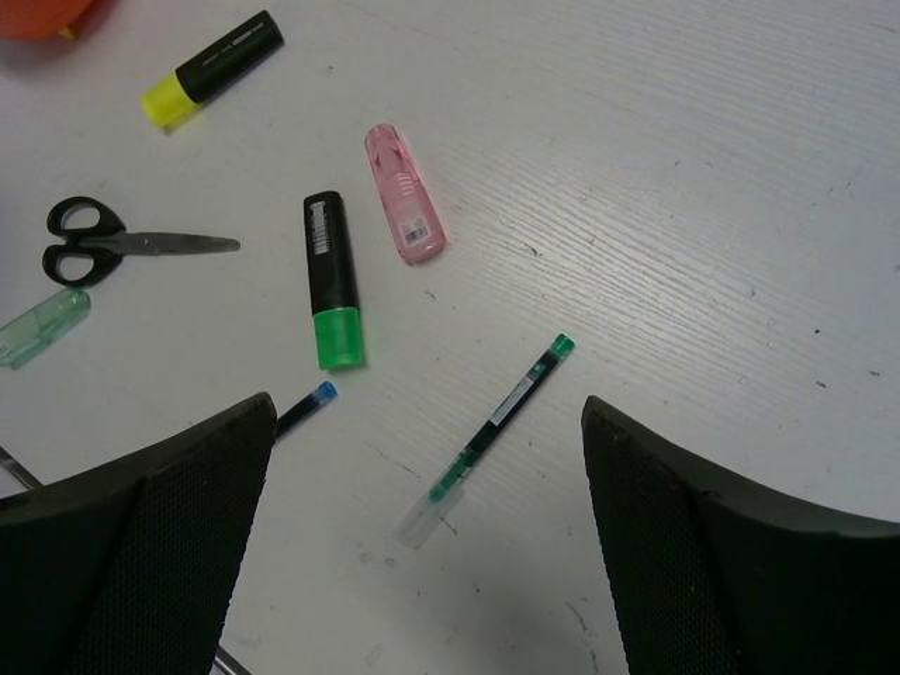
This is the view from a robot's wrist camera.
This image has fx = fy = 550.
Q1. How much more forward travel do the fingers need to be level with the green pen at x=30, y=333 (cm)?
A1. approx. 16cm

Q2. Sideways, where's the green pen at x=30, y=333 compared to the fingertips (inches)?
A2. 11in left

